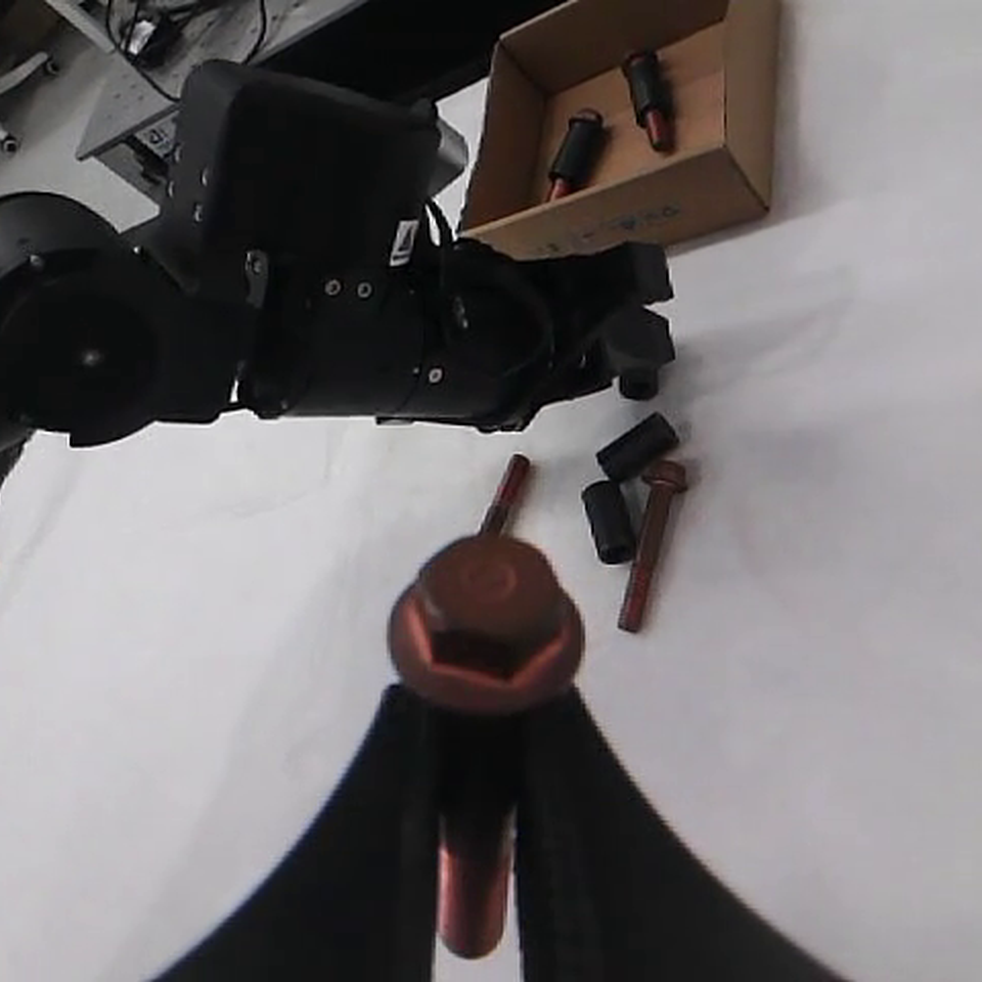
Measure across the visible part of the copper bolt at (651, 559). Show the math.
Physical size: about 7.5 cm
Endpoints: (640, 631), (668, 460)
Apparent size = sqrt((668 - 640)^2 + (631 - 460)^2) = 173 px
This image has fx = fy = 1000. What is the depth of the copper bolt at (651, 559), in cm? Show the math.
Depth = focal length * physical size / apparent size = 1000 * 7.5 / 173 = 43.4 cm
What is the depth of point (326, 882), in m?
0.076
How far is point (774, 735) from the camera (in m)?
0.368
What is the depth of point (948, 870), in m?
0.317
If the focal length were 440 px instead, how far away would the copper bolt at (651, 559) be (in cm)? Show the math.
Depth = focal length * physical size / apparent size = 440 * 7.5 / 173 = 19.1 cm
